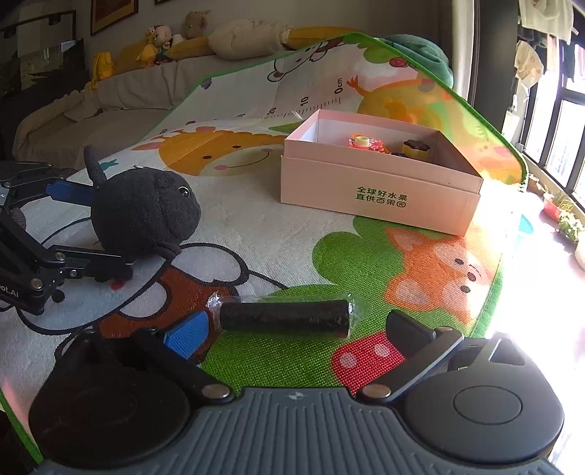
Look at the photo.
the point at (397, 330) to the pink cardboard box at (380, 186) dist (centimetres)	15.9
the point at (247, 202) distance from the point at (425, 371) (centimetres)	25.0
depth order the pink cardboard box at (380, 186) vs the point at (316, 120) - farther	point at (316, 120)
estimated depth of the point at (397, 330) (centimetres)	11.8
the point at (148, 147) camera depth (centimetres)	42.0
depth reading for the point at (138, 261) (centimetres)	20.4
